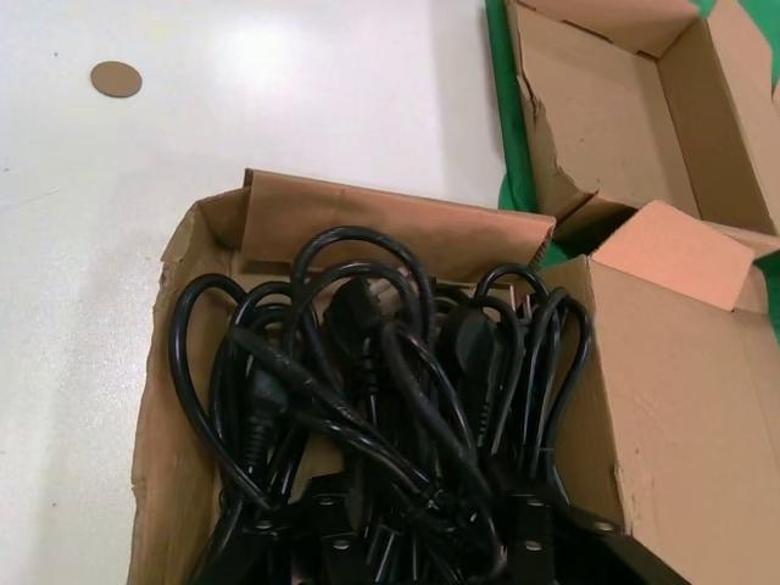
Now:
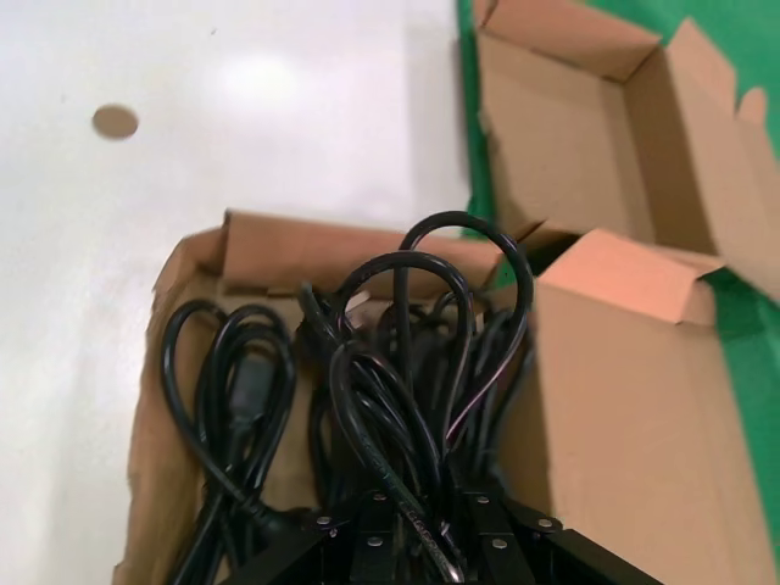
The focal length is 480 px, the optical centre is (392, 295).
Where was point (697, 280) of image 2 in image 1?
[753, 263]
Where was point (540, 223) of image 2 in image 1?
[592, 195]
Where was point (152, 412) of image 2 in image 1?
[161, 405]
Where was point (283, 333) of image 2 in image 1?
[309, 315]
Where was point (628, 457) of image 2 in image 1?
[693, 456]
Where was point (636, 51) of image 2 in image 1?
[673, 24]
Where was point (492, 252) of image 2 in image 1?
[541, 226]
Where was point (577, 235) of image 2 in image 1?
[633, 209]
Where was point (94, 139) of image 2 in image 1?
[92, 98]
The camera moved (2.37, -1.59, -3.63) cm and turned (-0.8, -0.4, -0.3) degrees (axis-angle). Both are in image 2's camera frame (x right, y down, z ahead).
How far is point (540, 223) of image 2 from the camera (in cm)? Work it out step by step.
Match in image 1: (592, 195)
Lens distortion: small
Corrected for the turn = (592, 195) rotated by (0.8, 0.4, 0.3) degrees = (597, 189)
Shift in x = 597 - 540 = 57 px
Pixels from centre = 597 - 392 = 205 px
Depth = (focal length · move right - pixels from centre · move ahead) / shift = (480 · 2.37 - 205 · (-3.63)) / 57 = (1137.6 - (-744.15)) / 57 = 1881.75 / 57 = 33.0 cm
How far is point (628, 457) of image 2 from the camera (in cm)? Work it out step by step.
Match in image 1: (693, 456)
Lens distortion: small
Corrected for the turn = (693, 456) rotated by (0.8, 0.4, 0.3) degrees = (695, 451)
Shift in x = 695 - 628 = 67 px
Pixels from centre = 695 - 392 = 303 px
Depth = (focal length · move right - pixels from centre · move ahead) / shift = (480 · 2.37 - 303 · (-3.63)) / 67 = (1137.6 - (-1099.89)) / 67 = 2237.49 / 67 = 33.4 cm
